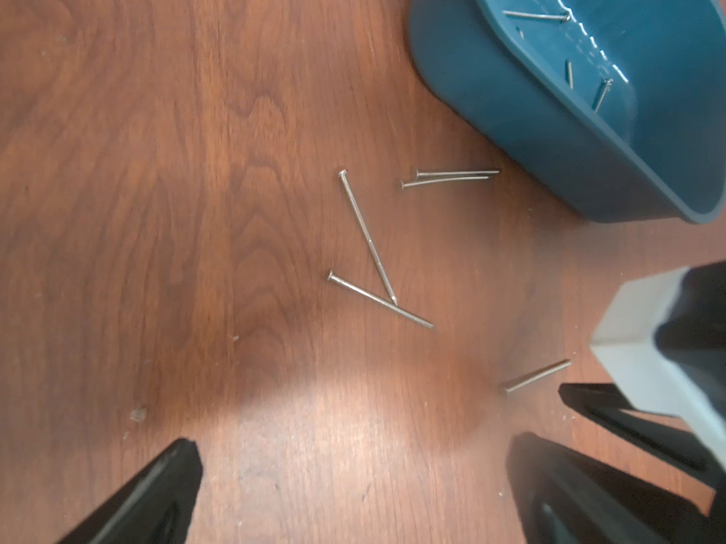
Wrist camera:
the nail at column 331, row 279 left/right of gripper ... Left.
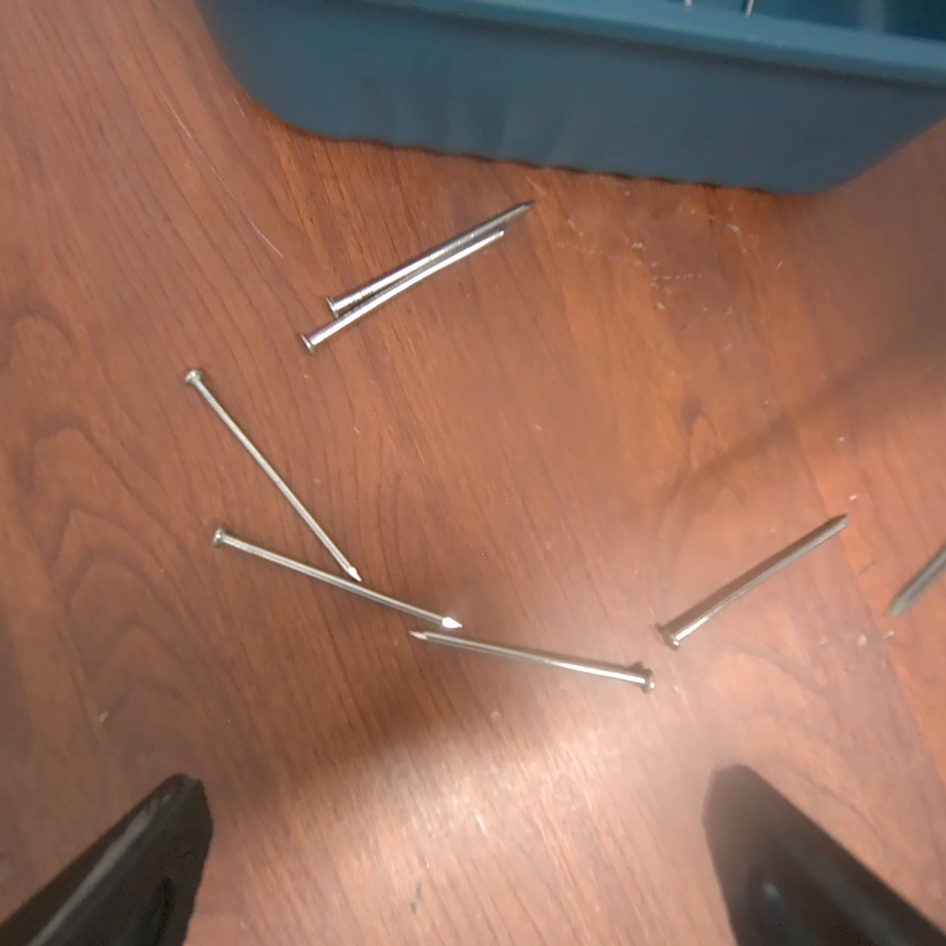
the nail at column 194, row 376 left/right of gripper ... Left.
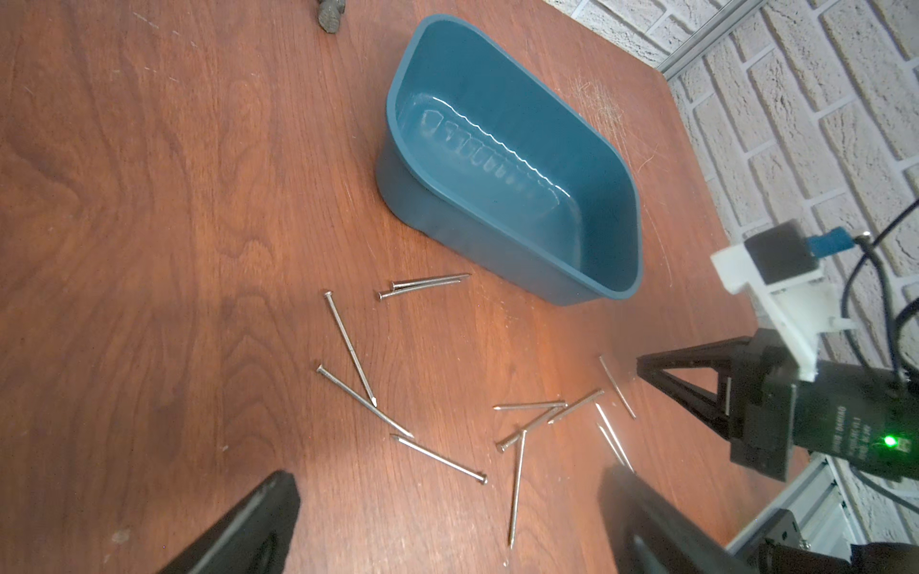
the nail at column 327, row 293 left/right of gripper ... Left.
